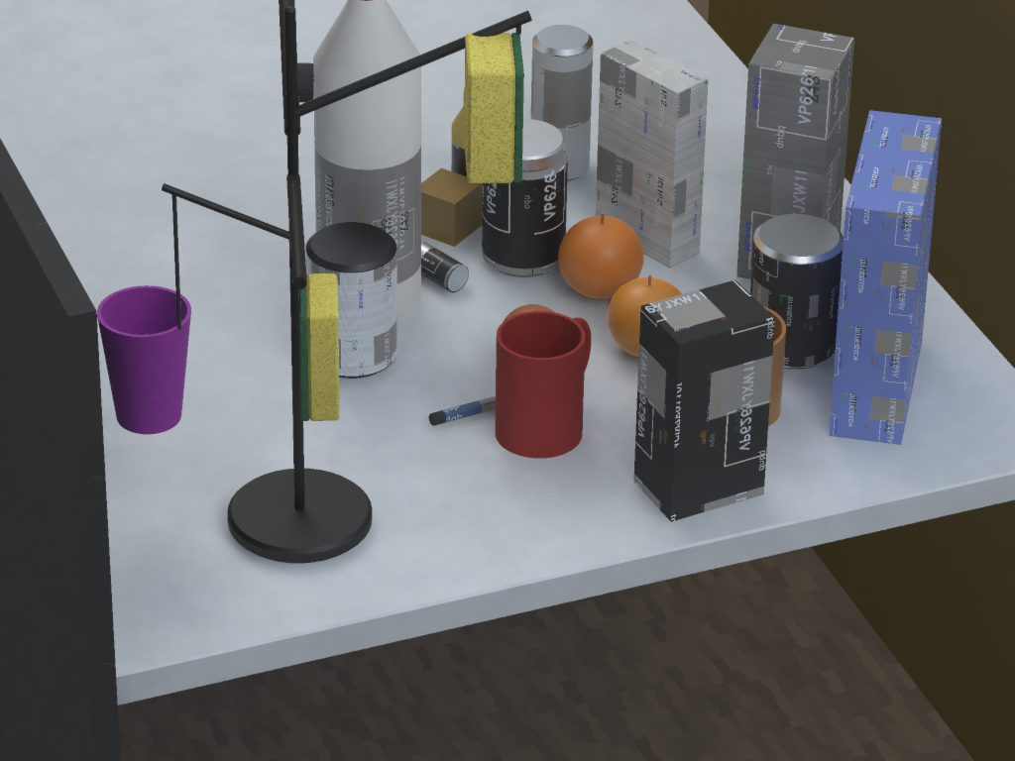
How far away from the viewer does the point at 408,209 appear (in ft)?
10.598

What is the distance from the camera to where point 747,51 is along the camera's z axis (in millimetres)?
4286

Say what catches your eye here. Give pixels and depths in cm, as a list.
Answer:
- sponge (494, 108): 278.8 cm
- battery (442, 269): 331.4 cm

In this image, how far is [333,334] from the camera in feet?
9.074

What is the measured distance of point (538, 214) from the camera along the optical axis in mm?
3306

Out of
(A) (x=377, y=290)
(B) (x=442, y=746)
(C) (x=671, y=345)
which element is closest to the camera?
(C) (x=671, y=345)

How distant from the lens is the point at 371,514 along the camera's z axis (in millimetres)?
3039

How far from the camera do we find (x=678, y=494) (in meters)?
3.043

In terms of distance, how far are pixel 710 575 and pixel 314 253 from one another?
4.207 ft

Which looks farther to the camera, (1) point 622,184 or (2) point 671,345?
(1) point 622,184

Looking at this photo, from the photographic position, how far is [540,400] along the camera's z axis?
10.149 ft

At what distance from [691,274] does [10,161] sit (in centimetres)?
72.0

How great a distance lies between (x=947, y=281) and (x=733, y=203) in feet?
1.742

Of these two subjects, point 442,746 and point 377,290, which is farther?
point 442,746

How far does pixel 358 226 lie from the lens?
3.202m

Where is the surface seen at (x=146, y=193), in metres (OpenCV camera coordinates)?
(-0.318, -0.164, 3.451)

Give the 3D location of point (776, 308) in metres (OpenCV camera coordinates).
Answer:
(0.220, -0.059, 3.202)

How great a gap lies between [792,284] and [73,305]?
2.357 ft
